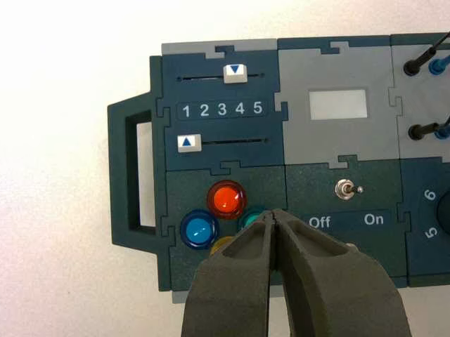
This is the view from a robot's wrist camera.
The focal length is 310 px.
If the image were spun a whole turn in its own plane, would the coloured buttons at (227, 199) lie to the left or right of the toggle switch?
[A] left [B] right
Answer: [A] left
Treating the image as a 2D array with row 0 at the bottom, is the top slider in a higher-numbered row than the toggle switch?
[A] no [B] yes
Answer: [B] yes
If x increases rightward in the image, is the image x of the toggle switch minus the image x of the coloured buttons at (227, 199) negative or positive?
[A] negative [B] positive
Answer: [B] positive
